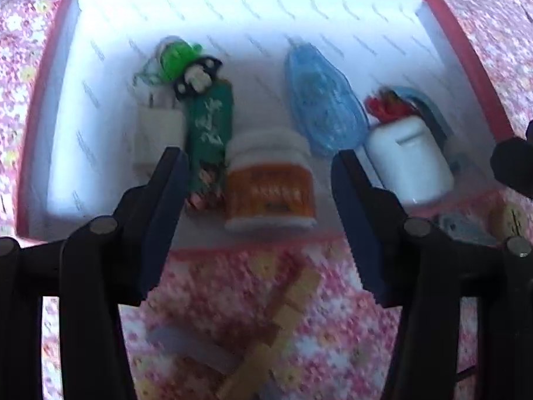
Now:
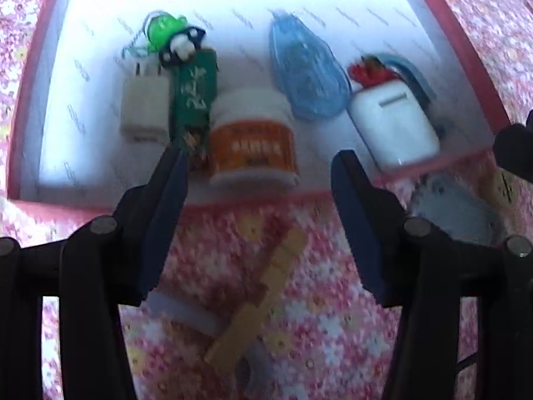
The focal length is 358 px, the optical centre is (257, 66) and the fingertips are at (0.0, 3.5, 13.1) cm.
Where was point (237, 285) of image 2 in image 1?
[250, 322]
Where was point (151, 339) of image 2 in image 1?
[162, 373]
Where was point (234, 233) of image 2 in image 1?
[248, 271]
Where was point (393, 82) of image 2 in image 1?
[411, 118]
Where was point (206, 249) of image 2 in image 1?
[219, 286]
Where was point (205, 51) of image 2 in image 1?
[221, 83]
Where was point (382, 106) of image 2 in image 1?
[399, 144]
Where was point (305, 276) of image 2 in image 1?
[317, 313]
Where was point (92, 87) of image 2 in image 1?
[102, 115]
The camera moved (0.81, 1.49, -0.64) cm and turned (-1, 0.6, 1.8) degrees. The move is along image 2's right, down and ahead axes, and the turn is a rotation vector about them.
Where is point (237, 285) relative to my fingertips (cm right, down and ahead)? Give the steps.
Same point in image 1: (250, 322)
Lens distortion: too large to triangulate
Depth ≈ 14.4 cm
Right of the camera ≈ -0.9 cm
Down from the camera ≈ 10.2 cm
From the fingertips = (right, down, depth) − fingertips = (-0.9, 10.2, 14.4) − (0.0, 3.5, 13.1) = (-0.9, 6.7, 1.3) cm
Between the fingers? no
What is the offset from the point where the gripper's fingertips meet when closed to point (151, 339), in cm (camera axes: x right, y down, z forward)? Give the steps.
Same point in image 1: (162, 373)
Lens distortion: too large to triangulate
Depth ≈ 12.2 cm
Right of the camera ≈ -4.8 cm
Down from the camera ≈ 12.4 cm
From the fingertips = (right, down, depth) − fingertips = (-4.8, 12.4, 12.2) − (0.0, 3.5, 13.1) = (-4.8, 8.9, -0.9) cm
Between the fingers? no
